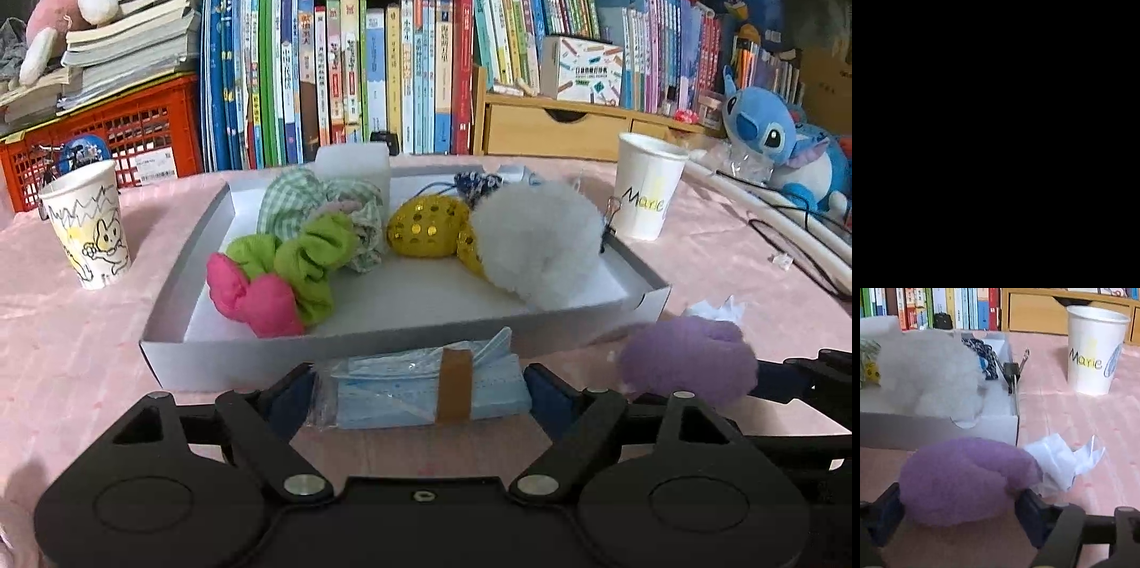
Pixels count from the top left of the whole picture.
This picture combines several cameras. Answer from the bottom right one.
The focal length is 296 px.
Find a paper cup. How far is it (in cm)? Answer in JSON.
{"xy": [1093, 357], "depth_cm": 28.7}
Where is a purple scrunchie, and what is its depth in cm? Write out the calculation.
Pixel: (963, 483)
Edges: (900, 492), (1040, 466)
Span in the image = √((1040 − 900)² + (492 − 466)²) = 142 px
Actual span ≈ 6.4 cm
Distance from the camera = focal length × actual span / span in the image = 296 × 6.4 / 142 = 13.3 cm
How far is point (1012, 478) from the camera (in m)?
0.126
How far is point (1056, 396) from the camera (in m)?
0.304
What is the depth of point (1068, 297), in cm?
48.0
